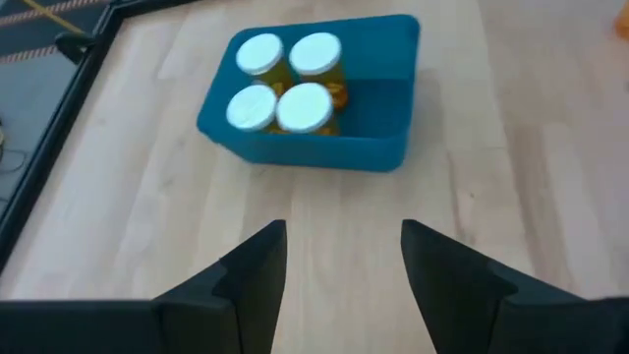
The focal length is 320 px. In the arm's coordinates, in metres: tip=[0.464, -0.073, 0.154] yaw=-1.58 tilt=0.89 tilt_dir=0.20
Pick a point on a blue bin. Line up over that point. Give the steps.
Blue bin: pixel (378, 38)
Spot straight below the gripper: (382, 302)
Gap right in the image ≈ 0.023 m
Gap up in the image ≈ 0.213 m
Image right, in the arm's axes = (cos(yaw), sin(yaw)) = (cos(-1.58), sin(-1.58)) = (-0.009, -1.000)
Image up, in the arm's axes = (-sin(yaw), cos(yaw)) = (1.000, -0.009)
Move = gap right × image right + gap up × image up = 0.023 × (-0.009, -1.000) + 0.213 × (1.000, -0.009) = (0.213, -0.025) m
New position = tip + move = (0.464, -0.073) + (0.213, -0.025) = (0.677, -0.098) m
Length of the move = √(0.213² + (-0.025)²) = 0.214 m
Lined up already (within 0.02 m)? 0.214 ≥ 0.02, so no
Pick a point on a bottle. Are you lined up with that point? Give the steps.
Bottle: pixel (315, 52)
Spot straight below the gripper: (382, 302)
Gap right in the image ≈ -0.031 m
Gap up in the image ≈ 0.194 m
Image right, in the arm's axes = (cos(yaw), sin(yaw)) = (cos(-1.58), sin(-1.58)) = (-0.009, -1.000)
Image up, in the arm's axes = (-sin(yaw), cos(yaw)) = (1.000, -0.009)
Move = gap right × image right + gap up × image up = -0.031 × (-0.009, -1.000) + 0.194 × (1.000, -0.009) = (0.194, 0.029) m
New position = tip + move = (0.464, -0.073) + (0.194, 0.029) = (0.658, -0.044) m
Length of the move = √(0.194² + 0.029²) = 0.196 m
Lined up (within 0.02 m)? 0.196 ≥ 0.02, so no
